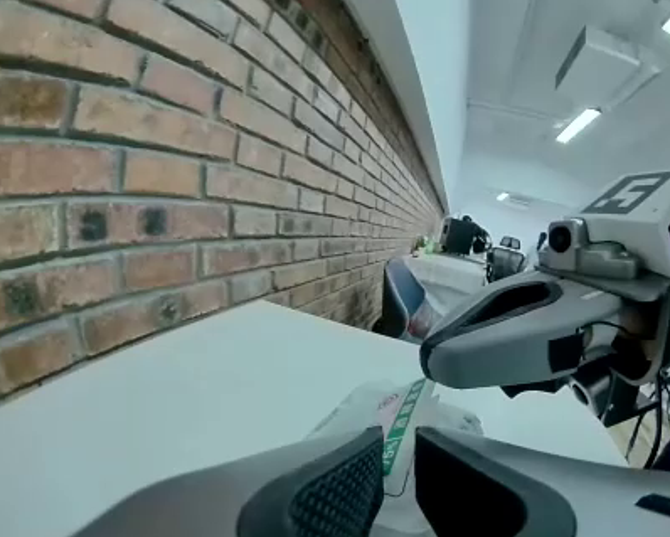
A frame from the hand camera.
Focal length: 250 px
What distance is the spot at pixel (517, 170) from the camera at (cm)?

Maybe 366.4 cm.

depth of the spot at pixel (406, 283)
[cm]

Somewhere near 104.4 cm.

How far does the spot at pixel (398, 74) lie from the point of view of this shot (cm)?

It's about 73.0 cm away.

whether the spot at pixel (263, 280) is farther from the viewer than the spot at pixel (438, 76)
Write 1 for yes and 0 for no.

0

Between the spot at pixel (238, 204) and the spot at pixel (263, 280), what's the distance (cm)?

16.4 cm or so.

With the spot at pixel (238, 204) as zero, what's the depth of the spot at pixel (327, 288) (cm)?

Just about 37.3 cm.

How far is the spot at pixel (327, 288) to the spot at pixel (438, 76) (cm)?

103.3 cm or so.

